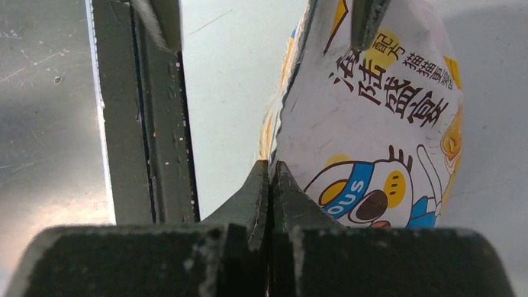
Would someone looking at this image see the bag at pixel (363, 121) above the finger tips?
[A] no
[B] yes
B
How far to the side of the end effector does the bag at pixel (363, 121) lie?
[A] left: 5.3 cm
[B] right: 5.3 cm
B
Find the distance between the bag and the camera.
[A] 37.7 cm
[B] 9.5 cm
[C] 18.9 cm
C
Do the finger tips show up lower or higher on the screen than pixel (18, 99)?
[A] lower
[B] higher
A
